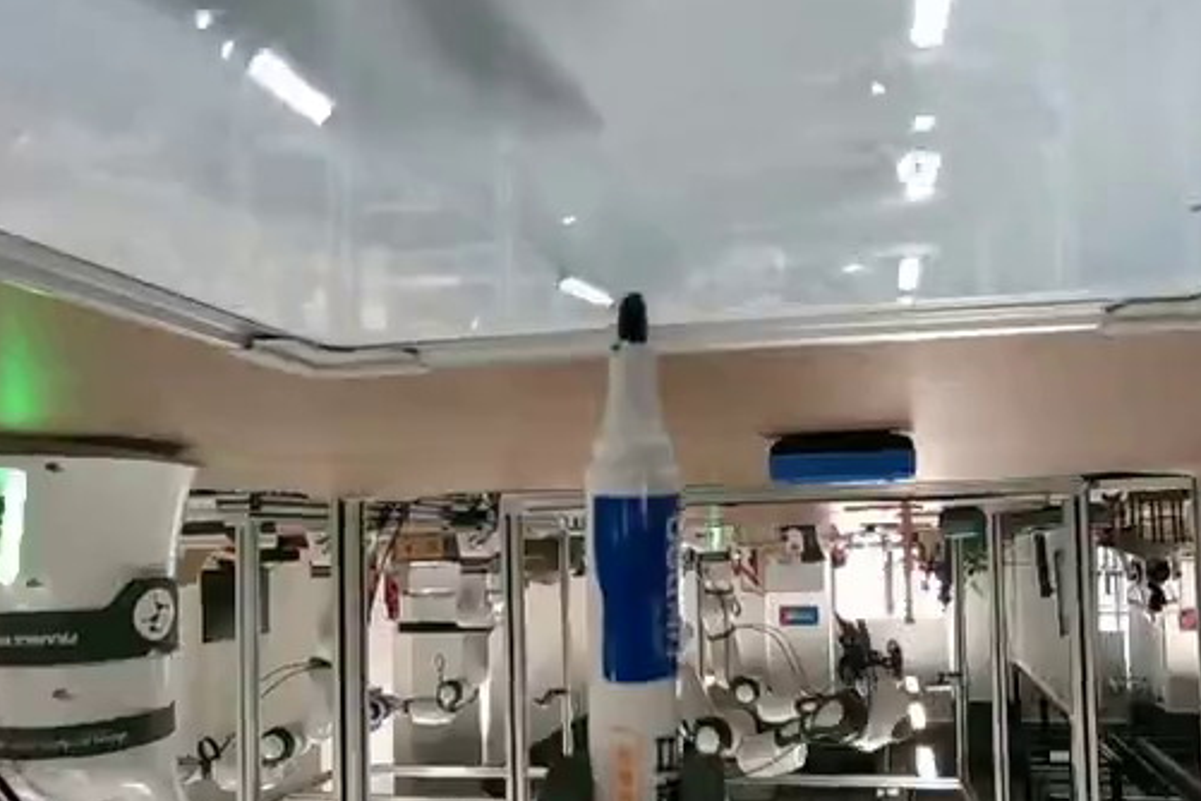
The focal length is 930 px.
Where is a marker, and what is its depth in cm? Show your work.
Location: (634, 483)
Edges: (598, 679), (674, 679)
Span in the image = 674 - 598 = 76 px
Real span ~ 1.1 cm
Depth = focal length * real span / span in the image = 930 * 1.1 / 76 = 13.5 cm
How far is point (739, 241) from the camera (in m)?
0.200
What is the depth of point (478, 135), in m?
0.145
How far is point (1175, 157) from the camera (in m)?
0.159
